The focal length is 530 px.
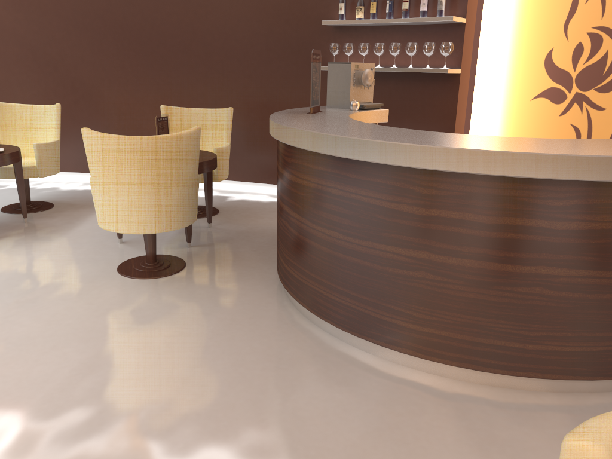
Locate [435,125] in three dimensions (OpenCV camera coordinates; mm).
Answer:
(1224, -981, 5014)

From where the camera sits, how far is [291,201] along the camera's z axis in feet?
9.87

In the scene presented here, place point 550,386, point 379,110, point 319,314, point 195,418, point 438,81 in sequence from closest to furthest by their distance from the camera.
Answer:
point 195,418 → point 550,386 → point 319,314 → point 379,110 → point 438,81

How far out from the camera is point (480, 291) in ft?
7.61

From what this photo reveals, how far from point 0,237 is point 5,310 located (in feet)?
5.08

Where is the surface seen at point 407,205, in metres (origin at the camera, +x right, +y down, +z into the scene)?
(0.45, -0.11, 2.36)

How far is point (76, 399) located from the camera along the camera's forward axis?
7.56ft

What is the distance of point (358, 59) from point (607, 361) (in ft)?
12.6

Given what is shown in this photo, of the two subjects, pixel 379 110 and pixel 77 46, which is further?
pixel 77 46

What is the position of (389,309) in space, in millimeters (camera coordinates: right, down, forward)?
(403, 385, 2542)

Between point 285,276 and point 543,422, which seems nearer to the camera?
point 543,422

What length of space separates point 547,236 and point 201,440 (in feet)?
5.30

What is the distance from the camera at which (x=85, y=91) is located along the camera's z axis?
624 cm

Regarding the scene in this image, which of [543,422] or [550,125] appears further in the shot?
[550,125]

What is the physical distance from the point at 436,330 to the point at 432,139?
0.87 m

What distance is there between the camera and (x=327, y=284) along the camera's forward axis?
280cm

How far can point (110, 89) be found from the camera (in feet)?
20.3

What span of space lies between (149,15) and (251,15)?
1.19 metres

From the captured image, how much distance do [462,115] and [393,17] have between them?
1.11 meters

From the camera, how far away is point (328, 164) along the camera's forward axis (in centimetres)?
263

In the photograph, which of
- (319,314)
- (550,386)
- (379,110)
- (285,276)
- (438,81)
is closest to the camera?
(550,386)

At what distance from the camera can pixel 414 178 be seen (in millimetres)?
2313

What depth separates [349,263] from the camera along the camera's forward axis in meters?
2.64
